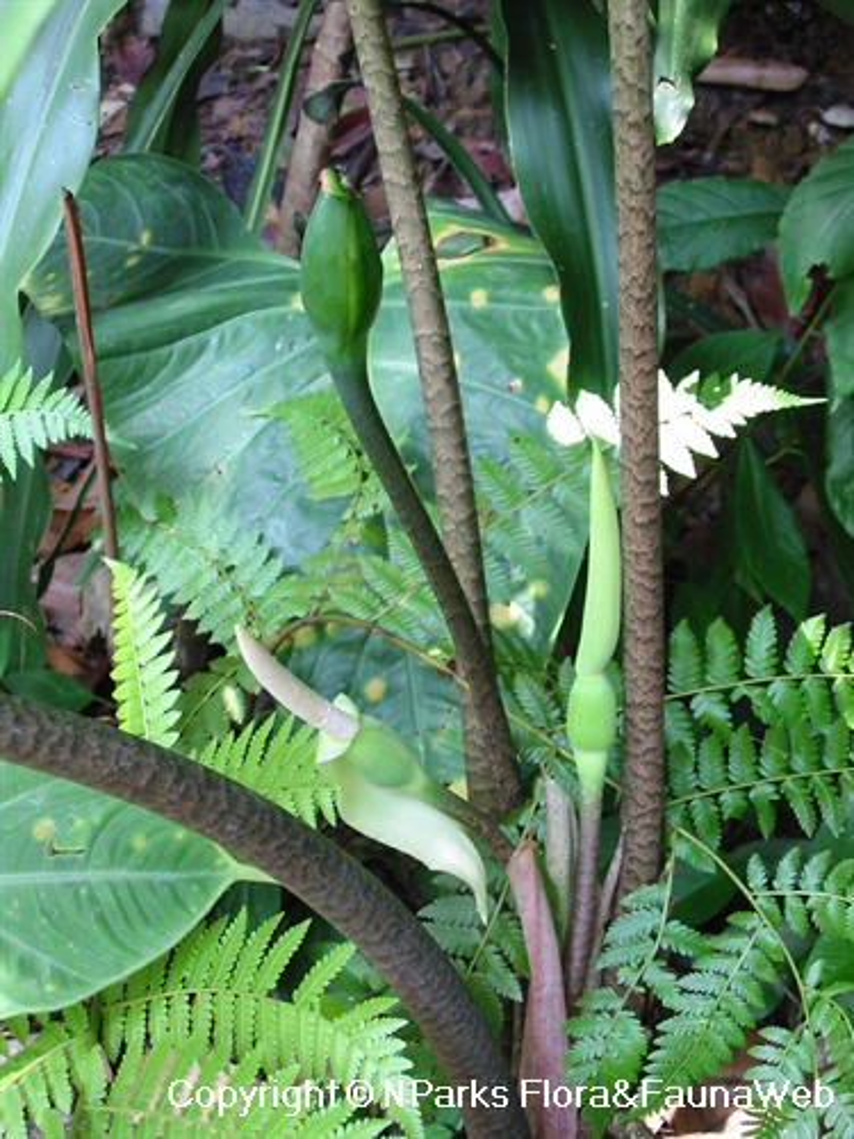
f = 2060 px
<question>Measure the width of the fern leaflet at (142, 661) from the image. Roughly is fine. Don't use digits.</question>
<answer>three centimetres</answer>
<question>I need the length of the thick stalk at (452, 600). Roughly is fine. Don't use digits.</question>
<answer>nineteen centimetres</answer>
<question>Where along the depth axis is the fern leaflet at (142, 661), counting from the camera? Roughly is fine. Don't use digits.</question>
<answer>ninety-five centimetres</answer>
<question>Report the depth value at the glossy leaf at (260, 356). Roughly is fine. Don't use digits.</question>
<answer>one hundred sixteen centimetres</answer>
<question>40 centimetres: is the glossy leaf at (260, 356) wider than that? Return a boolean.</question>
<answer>false</answer>
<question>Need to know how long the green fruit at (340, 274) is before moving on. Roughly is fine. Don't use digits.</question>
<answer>seven centimetres</answer>
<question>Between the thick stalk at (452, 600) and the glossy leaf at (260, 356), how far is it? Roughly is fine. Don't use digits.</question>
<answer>thirty-four centimetres</answer>
